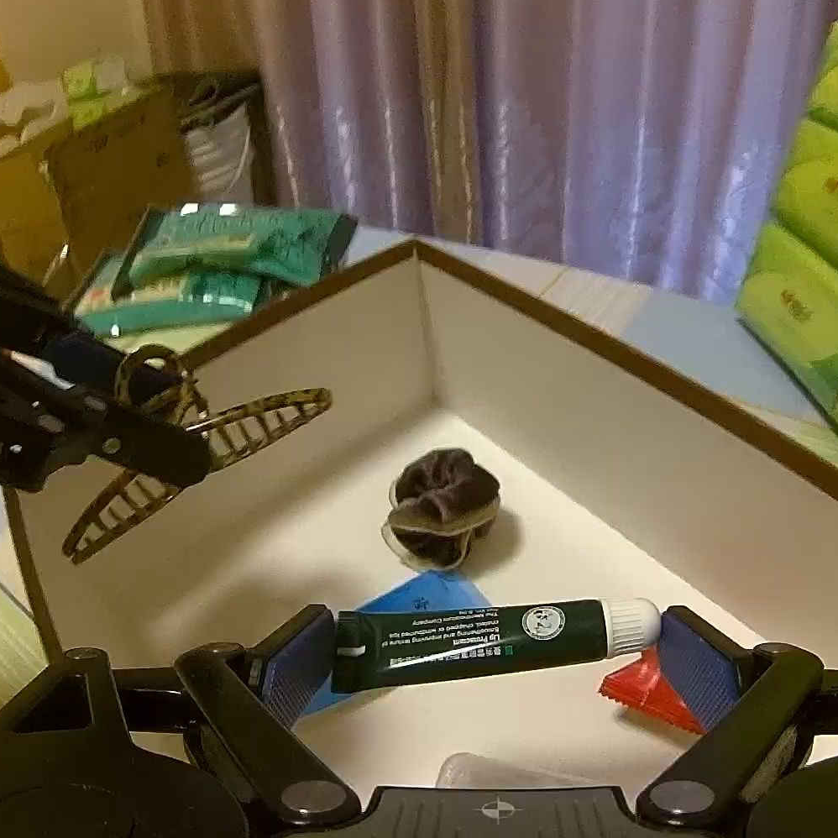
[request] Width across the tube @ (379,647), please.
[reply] 0.015 meters
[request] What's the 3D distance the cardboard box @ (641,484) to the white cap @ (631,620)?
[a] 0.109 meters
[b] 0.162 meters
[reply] b
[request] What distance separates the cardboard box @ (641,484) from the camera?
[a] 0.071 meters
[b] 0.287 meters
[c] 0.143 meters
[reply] b
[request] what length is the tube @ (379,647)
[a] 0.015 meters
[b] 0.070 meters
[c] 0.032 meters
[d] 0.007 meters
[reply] b
